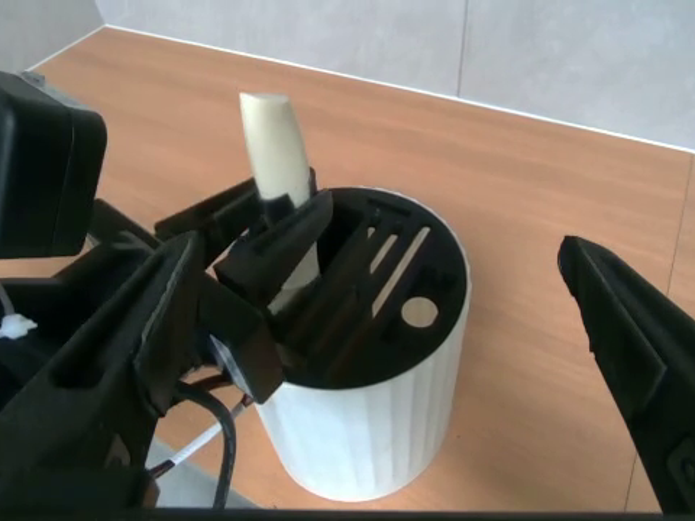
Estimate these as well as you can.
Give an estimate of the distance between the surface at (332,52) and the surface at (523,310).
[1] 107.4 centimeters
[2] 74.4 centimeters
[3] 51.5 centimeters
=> 3
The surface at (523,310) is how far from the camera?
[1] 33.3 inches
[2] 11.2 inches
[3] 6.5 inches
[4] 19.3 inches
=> 4
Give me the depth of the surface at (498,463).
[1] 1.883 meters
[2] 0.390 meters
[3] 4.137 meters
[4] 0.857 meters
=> 2
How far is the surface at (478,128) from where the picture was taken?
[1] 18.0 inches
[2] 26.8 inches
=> 2
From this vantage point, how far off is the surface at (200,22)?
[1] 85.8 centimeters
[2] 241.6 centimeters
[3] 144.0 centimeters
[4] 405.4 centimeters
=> 1
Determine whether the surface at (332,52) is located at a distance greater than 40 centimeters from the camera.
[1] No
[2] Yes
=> 2
